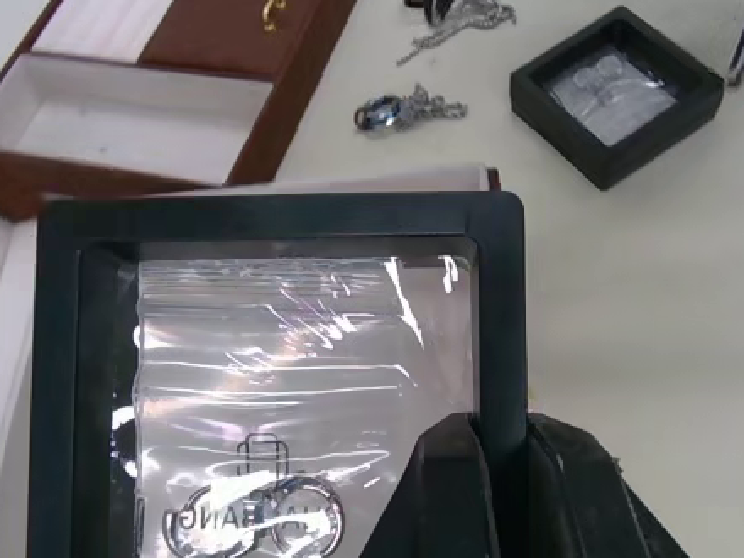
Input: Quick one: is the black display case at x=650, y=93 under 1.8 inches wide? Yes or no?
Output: No
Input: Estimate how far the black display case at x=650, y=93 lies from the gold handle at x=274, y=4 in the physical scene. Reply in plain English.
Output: Straight-line distance, the gold handle at x=274, y=4 to the black display case at x=650, y=93: 7.4 inches.
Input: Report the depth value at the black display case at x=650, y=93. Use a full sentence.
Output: The image puts the black display case at x=650, y=93 at a depth of 12.2 inches.
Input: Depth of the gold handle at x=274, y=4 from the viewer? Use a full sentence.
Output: The gold handle at x=274, y=4 sits 13.0 inches from the camera.
